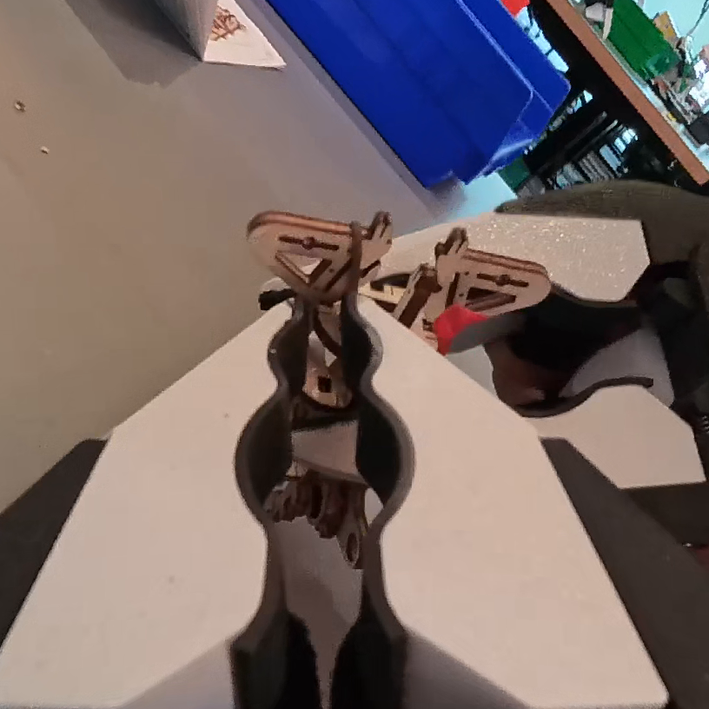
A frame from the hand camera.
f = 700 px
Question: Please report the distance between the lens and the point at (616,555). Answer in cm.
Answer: I'd say 7.9 cm.

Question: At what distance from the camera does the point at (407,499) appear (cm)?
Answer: Looks like 8.6 cm.

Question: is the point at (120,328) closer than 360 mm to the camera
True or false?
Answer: true

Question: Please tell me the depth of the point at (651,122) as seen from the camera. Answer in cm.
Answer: Roughly 158.4 cm from the viewpoint.

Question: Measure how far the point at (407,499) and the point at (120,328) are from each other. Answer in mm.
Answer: About 177 mm.

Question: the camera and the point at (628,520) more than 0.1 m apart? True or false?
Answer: false

